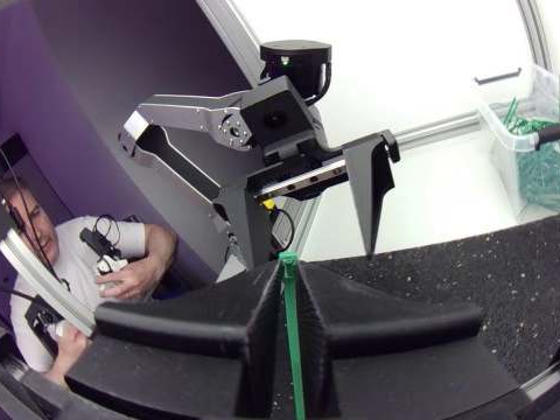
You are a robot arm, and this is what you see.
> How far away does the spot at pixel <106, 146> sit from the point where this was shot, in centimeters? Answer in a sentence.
Looking through the camera, the spot at pixel <106, 146> is about 114 centimeters away.
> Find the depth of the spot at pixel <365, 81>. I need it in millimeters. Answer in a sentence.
From the viewpoint of this photo, the spot at pixel <365, 81> is 592 millimeters away.
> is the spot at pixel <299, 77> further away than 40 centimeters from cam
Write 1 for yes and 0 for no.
0
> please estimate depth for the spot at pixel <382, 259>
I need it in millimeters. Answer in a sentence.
The estimated depth of the spot at pixel <382, 259> from the camera is 412 millimeters.
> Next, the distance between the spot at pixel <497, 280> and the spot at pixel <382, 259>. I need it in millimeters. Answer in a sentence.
The vector from the spot at pixel <497, 280> to the spot at pixel <382, 259> has a length of 197 millimeters.
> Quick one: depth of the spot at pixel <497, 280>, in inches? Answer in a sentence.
The camera sees the spot at pixel <497, 280> at a depth of 10 inches.
